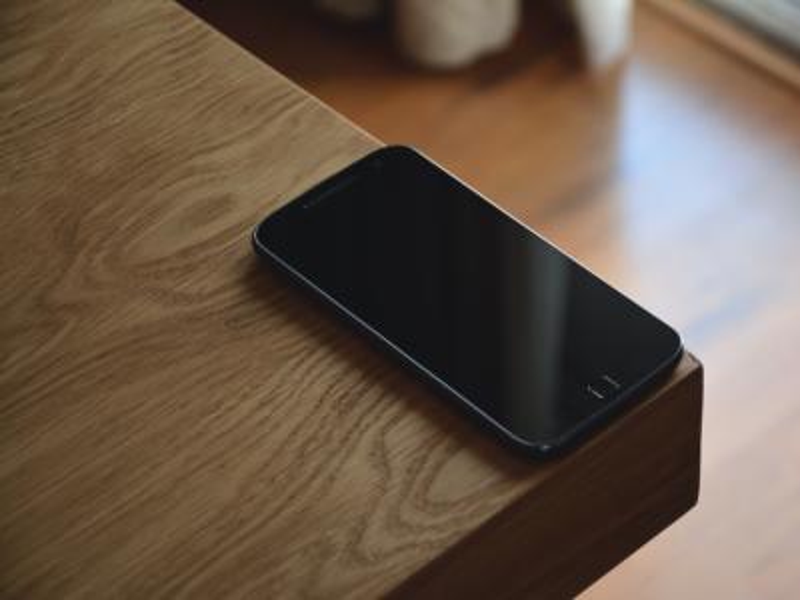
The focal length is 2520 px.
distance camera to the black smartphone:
84.6 cm.
